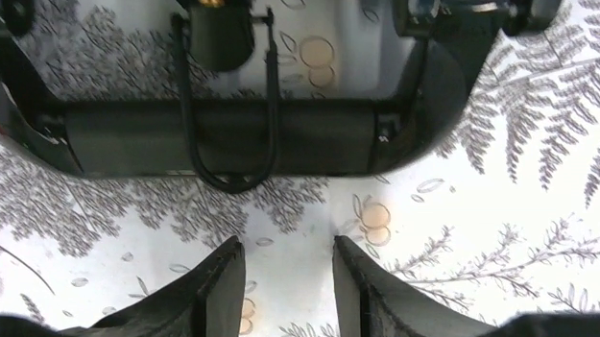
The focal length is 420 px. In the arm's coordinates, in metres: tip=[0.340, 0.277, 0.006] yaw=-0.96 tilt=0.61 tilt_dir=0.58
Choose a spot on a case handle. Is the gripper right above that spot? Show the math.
Case handle: pixel (230, 137)
Spot straight below the gripper: (288, 243)
Offset right in the image: about -0.016 m
Offset up in the image: about 0.042 m
Image right, in the arm's axes = (cos(yaw), sin(yaw)) = (cos(-0.96), sin(-0.96)) = (0.574, -0.819)
Image up, in the arm's axes = (-sin(yaw), cos(yaw)) = (0.819, 0.574)
Move = offset right * image right + offset up * image up = -0.016 * (0.574, -0.819) + 0.042 * (0.819, 0.574) = (0.025, 0.037) m
New position = tip + move = (0.340, 0.277) + (0.025, 0.037) = (0.365, 0.314) m
Distance to move = sqrt(0.025^2 + 0.037^2) = 0.045 m
Lined up (within 0.02 m)? 0.045 >= 0.02, so no
